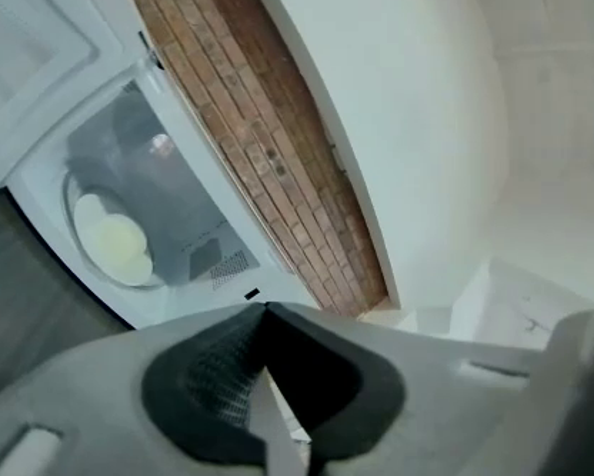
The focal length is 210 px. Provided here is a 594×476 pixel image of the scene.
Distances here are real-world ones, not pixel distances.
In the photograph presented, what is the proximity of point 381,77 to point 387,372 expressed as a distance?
92.1 centimetres

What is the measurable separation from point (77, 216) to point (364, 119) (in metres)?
0.842

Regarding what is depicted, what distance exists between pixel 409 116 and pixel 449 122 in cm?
34.2

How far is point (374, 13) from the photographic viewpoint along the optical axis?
538 millimetres

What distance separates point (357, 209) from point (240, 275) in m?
0.829

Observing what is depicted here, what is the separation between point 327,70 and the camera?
0.574m

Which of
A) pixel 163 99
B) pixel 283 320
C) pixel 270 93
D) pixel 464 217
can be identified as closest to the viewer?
pixel 283 320

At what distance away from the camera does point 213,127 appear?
0.607m

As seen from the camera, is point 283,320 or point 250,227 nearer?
point 283,320

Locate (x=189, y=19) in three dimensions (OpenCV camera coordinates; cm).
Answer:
(-32.8, -68.9, 41.7)

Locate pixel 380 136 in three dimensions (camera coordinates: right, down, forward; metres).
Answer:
(0.333, -0.381, 0.758)

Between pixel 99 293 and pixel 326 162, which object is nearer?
pixel 99 293

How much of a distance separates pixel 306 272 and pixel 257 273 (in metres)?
0.752

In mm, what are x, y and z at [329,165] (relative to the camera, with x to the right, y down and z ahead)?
(137, -297, 854)

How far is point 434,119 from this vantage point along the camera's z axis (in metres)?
0.852

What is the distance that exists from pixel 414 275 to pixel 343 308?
0.472m

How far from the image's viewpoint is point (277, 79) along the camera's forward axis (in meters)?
0.623

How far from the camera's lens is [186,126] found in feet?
0.615

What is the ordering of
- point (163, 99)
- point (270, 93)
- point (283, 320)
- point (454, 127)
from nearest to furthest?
point (283, 320)
point (163, 99)
point (270, 93)
point (454, 127)

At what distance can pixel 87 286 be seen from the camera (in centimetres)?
19.8

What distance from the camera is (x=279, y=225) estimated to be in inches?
34.24

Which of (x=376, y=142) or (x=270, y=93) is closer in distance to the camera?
(x=270, y=93)

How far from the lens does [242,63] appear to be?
1.812 ft
